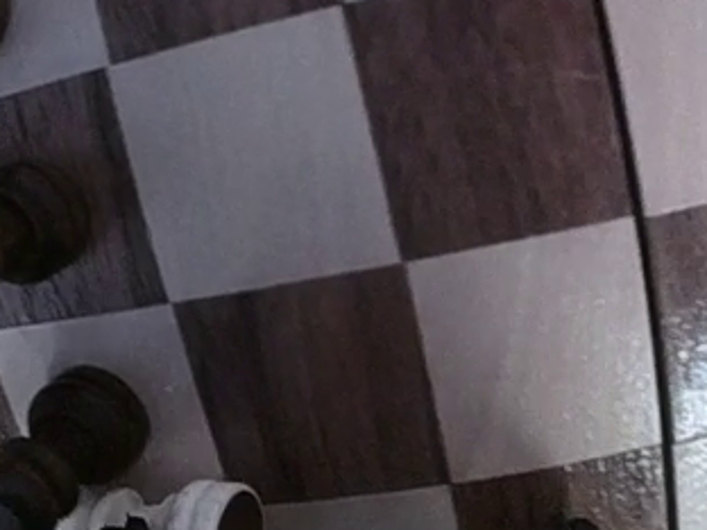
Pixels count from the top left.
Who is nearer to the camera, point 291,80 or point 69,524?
Point 291,80
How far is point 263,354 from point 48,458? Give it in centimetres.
3.0 cm
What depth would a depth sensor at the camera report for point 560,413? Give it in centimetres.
9.7 cm
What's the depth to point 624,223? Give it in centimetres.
8.9 cm
